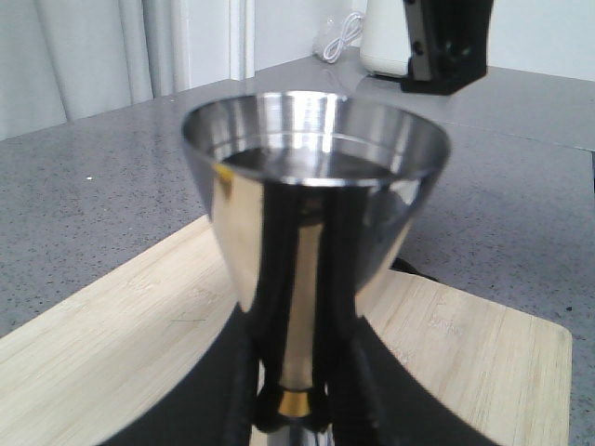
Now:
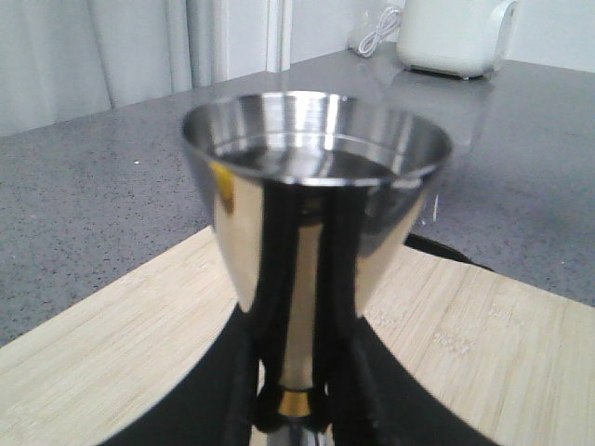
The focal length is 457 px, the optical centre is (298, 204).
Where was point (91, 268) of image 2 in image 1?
[33, 292]
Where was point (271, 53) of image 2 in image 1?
[235, 60]
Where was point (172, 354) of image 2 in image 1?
[107, 382]
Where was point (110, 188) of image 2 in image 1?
[59, 206]
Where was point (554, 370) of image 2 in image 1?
[487, 380]
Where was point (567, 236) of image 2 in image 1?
[514, 242]
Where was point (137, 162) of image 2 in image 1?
[89, 177]
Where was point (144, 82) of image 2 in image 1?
[101, 93]
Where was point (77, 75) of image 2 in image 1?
[29, 89]
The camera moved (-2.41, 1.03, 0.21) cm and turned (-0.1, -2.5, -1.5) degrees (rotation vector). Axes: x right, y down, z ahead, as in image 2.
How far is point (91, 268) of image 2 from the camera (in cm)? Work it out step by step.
Same point in image 1: (33, 292)
Lens distortion: small
Without the rotation = (33, 292) rotated by (0.1, 2.5, 1.5) degrees = (57, 283)
Disparity in x = 57 - 91 = -34 px
Pixels from centre = 57 - 298 = -241 px
Depth = (focal length · move right - pixels from centre · move ahead) / disparity = (457 · (-2.41) - (-241) · 0.21) / (-34) = (-1101.37 - (-50.61)) / (-34) = -1050.76 / (-34) = 30.9 cm
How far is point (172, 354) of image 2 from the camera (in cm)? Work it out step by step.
Same point in image 1: (107, 382)
Lens distortion: small
Without the rotation = (107, 382) rotated by (0.1, 2.5, 1.5) degrees = (126, 373)
Disparity in x = 126 - 172 = -46 px
Pixels from centre = 126 - 298 = -172 px
Depth = (focal length · move right - pixels from centre · move ahead) / disparity = (457 · (-2.41) - (-172) · 0.21) / (-46) = (-1101.37 - (-36.12)) / (-46) = -1065.25 / (-46) = 23.2 cm
